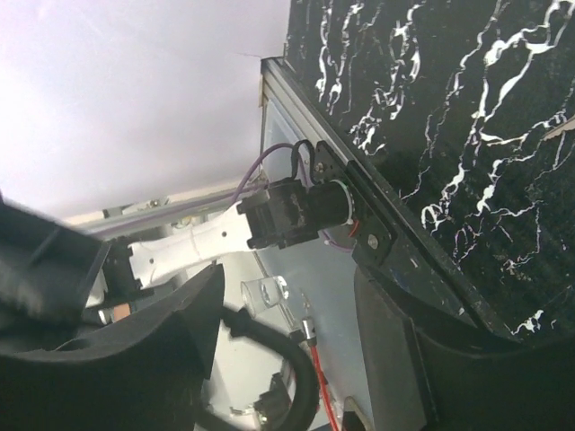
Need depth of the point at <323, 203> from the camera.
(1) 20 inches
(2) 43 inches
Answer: (1)
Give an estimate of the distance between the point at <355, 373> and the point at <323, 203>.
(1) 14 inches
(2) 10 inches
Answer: (1)
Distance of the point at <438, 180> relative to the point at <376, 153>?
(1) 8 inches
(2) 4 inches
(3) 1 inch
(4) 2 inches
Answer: (2)
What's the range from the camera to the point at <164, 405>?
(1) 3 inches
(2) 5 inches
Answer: (1)
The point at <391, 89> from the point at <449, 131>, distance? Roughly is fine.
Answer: 4 inches
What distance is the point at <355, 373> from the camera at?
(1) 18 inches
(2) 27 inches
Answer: (2)
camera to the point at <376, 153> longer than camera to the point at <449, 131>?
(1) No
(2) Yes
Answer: (2)
